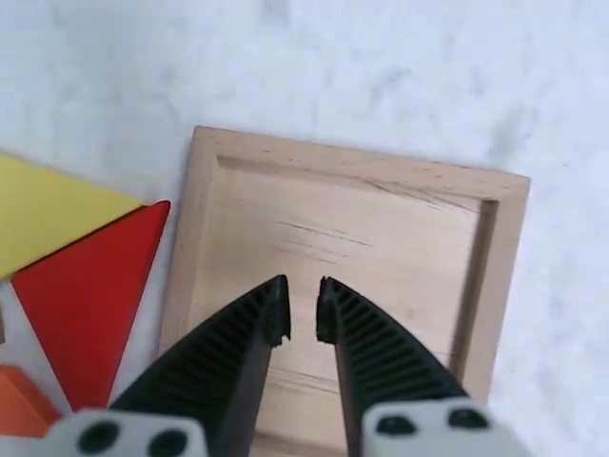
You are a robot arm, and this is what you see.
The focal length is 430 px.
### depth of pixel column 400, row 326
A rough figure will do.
11 centimetres

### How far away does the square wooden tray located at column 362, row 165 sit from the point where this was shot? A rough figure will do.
16 centimetres

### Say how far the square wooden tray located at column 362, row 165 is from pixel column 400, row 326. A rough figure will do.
7 centimetres

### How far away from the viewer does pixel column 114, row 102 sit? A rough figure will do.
16 centimetres

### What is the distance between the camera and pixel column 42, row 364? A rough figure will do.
17 centimetres

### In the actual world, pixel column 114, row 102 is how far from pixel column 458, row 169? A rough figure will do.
13 centimetres

